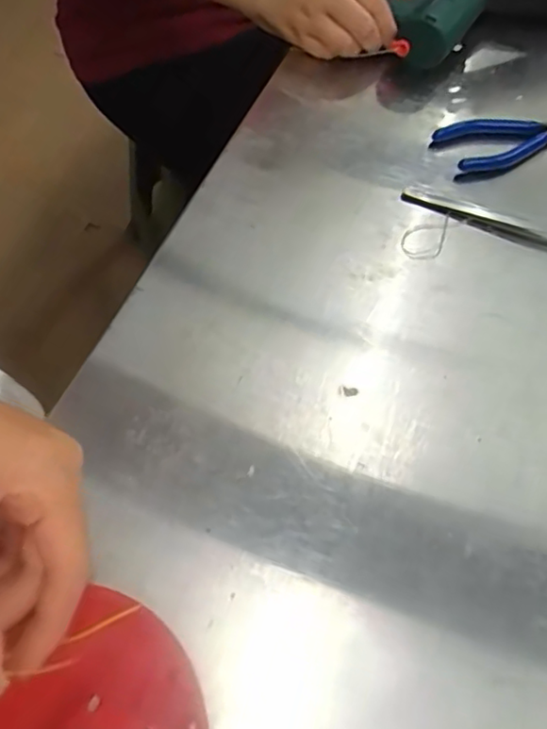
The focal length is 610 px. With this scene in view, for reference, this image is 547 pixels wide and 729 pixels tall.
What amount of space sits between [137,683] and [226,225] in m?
0.272

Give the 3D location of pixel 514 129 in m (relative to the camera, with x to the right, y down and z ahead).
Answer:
(0.180, -0.176, 0.453)

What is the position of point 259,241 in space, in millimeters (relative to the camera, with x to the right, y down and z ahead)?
(-9, -82, 400)

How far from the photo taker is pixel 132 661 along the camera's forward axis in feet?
0.817

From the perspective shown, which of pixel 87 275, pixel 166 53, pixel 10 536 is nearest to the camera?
pixel 10 536

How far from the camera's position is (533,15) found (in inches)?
22.04

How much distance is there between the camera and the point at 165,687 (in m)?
0.247

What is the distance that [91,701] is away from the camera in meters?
0.235

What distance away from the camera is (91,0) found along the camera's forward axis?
73.1 cm

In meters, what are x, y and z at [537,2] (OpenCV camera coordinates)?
(0.244, -0.335, 0.553)

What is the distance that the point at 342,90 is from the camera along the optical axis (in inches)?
20.54

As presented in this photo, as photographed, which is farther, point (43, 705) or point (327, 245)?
point (327, 245)

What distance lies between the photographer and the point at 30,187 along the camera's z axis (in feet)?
4.976

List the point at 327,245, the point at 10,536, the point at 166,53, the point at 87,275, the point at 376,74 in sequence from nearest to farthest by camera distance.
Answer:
1. the point at 10,536
2. the point at 327,245
3. the point at 376,74
4. the point at 166,53
5. the point at 87,275

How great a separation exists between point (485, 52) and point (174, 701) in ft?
1.895

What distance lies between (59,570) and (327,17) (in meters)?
0.458

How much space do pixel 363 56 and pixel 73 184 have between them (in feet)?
3.752

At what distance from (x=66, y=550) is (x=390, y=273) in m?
0.256

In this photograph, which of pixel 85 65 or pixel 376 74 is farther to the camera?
pixel 85 65

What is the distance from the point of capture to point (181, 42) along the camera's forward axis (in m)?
0.684

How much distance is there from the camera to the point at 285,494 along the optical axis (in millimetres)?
464

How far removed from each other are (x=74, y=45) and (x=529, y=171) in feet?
2.062

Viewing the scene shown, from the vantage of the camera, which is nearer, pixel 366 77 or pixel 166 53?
pixel 366 77
